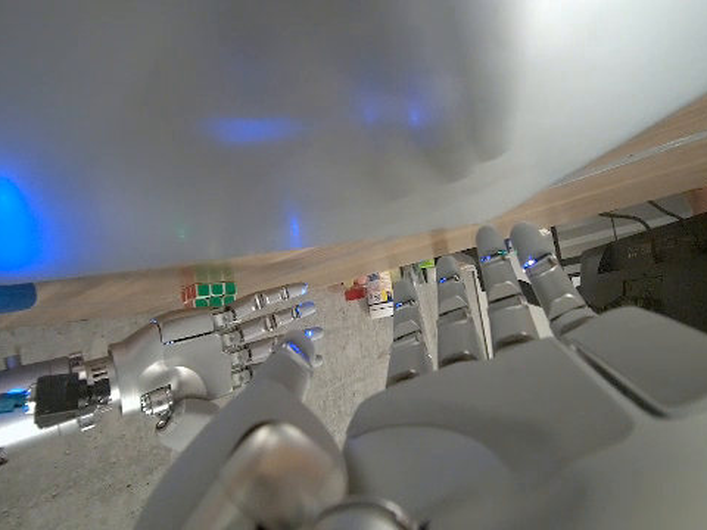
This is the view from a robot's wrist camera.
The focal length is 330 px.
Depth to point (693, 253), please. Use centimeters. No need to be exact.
about 72 centimeters
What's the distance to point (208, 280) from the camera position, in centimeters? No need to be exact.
about 44 centimeters
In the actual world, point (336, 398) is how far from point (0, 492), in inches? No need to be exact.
about 30 inches
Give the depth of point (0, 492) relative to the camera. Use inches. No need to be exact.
about 20 inches
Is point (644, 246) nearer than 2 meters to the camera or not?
yes
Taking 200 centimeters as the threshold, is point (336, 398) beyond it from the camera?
no
